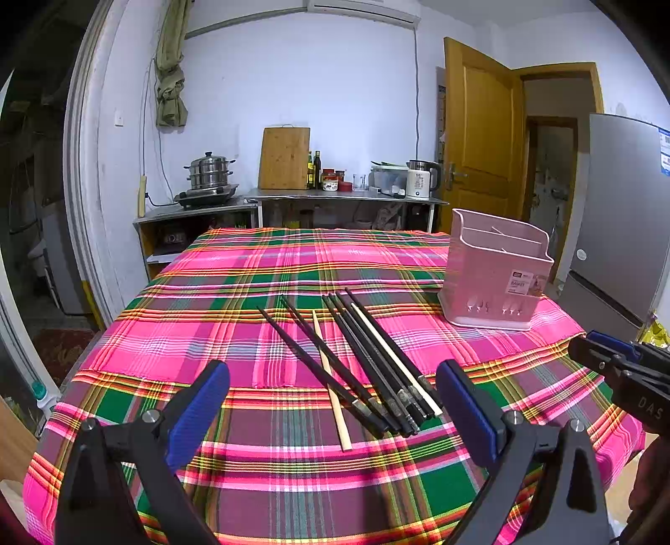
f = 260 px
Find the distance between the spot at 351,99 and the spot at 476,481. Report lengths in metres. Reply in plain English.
A straight line from the spot at 351,99 to the spot at 476,481 would be 1.923 m long.
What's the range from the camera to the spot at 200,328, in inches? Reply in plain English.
The camera is separated from the spot at 200,328 by 11.2 in.
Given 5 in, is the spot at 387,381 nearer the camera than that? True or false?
False.
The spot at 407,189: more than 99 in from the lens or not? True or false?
False.
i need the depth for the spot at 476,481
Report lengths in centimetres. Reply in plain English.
The spot at 476,481 sits 12.8 cm from the camera.
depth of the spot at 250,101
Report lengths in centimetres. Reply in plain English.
The distance between the lens and the spot at 250,101 is 131.5 cm.
